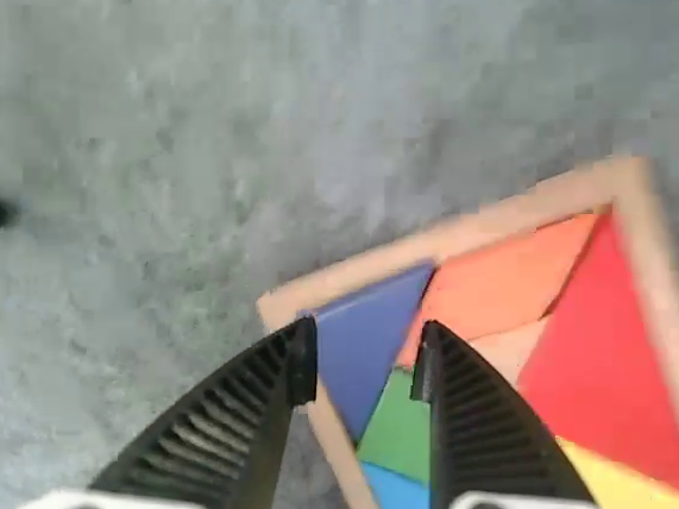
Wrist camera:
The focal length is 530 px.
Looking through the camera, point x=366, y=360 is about 17.9 cm away.
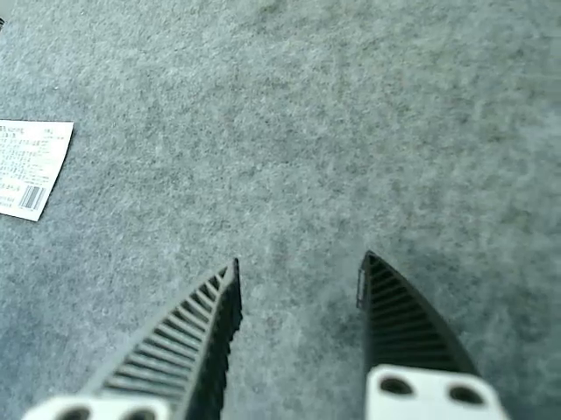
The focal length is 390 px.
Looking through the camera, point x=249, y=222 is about 17.0 cm away.
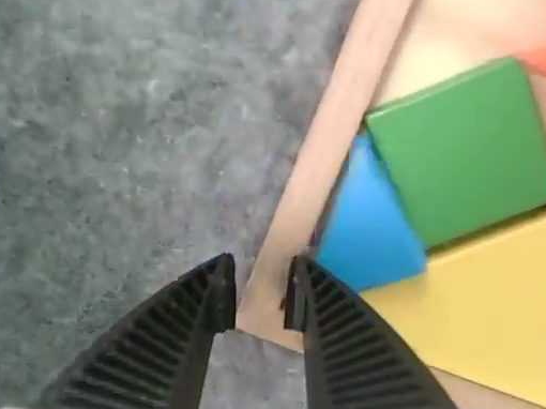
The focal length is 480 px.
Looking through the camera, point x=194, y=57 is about 12.1 cm away.
